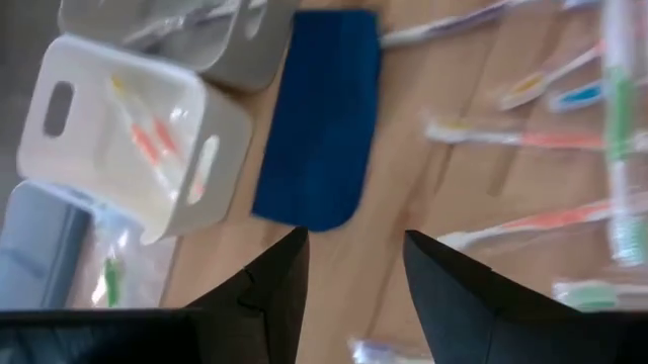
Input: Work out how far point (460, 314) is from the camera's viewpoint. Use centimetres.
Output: 7.0
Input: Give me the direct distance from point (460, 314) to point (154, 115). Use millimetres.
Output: 355
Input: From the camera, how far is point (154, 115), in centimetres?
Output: 33.9
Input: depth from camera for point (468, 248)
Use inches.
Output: 9.8
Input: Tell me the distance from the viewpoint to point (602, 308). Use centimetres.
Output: 21.8
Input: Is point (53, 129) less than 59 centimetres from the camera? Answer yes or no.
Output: Yes.
